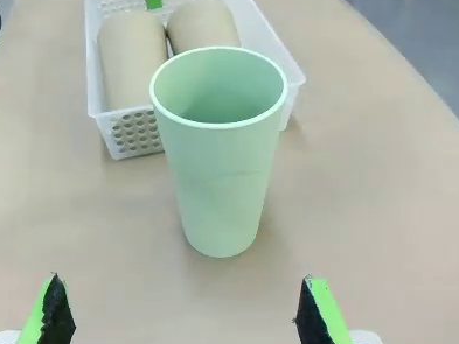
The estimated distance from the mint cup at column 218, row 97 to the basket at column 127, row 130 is 5.1 inches.
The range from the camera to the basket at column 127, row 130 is 16.0 inches.
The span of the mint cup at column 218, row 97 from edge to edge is 2.9 inches.
